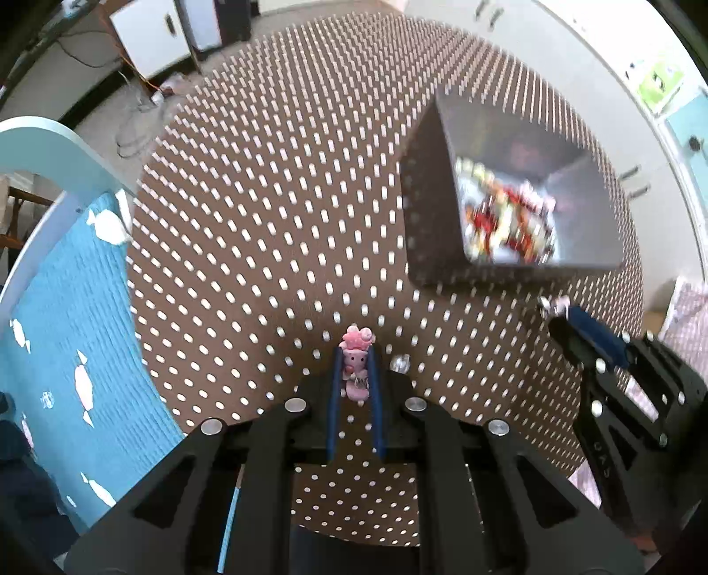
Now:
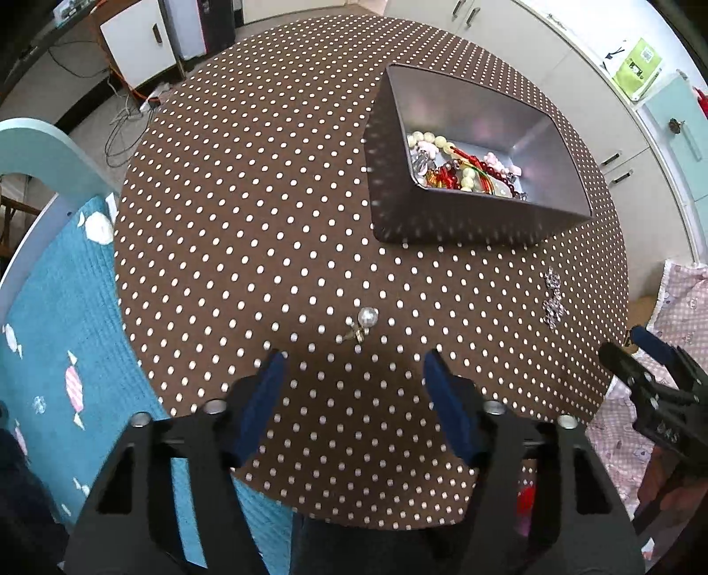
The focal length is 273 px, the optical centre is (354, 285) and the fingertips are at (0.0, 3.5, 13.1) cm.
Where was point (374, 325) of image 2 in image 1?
[406, 372]
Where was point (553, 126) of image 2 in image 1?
[593, 163]
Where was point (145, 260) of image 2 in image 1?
[161, 267]
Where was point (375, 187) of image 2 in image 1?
[412, 224]
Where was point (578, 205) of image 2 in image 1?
[612, 254]
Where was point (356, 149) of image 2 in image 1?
[391, 174]
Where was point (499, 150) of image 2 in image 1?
[534, 178]
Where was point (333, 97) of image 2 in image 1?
[366, 113]
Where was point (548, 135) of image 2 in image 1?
[586, 172]
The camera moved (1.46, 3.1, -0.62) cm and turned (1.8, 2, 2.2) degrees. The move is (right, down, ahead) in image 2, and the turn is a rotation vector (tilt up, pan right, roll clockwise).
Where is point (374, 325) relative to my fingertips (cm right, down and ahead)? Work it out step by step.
Same point in image 1: (406, 372)
Lens distortion: small
Corrected for the turn = (406, 372) rotated by (-1.8, -2, -2.2) degrees = (400, 379)
Parallax in y = 379 - 325 = 54 px
Pixels from centre = 379 - 285 = 94 px
Depth = (focal length * move down - pixels from centre * move ahead) / parallax = (273 * 3.1 - 94 * (-0.62)) / 54 = (846.3 - (-58.28)) / 54 = 904.58 / 54 = 16.8 cm
Right of the camera = (x - centre x) * depth / focal length = (374 - 354) * 16.8 / 273 = 1.2 cm
Down from the camera = (y - centre y) * depth / focal length = (325 - 285) * 16.8 / 273 = 2.5 cm
From the fingertips = (right, down, depth) - fingertips = (1.2, 2.5, 16.8) - (0.0, 3.5, 13.1) = (1.2, -1.0, 3.7) cm
If I closed now, would that point be between the fingertips? no
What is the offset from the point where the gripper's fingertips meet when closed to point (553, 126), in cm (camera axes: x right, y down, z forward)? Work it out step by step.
Same point in image 1: (593, 163)
Lens distortion: too large to triangulate
Estimated depth: about 14.4 cm
Right of the camera: about 15.9 cm
Down from the camera: about -12.6 cm
From the fingertips = (right, down, depth) - fingertips = (15.9, -12.6, 14.4) - (0.0, 3.5, 13.1) = (15.9, -16.1, 1.3) cm
If I closed now, would that point be between the fingertips? no
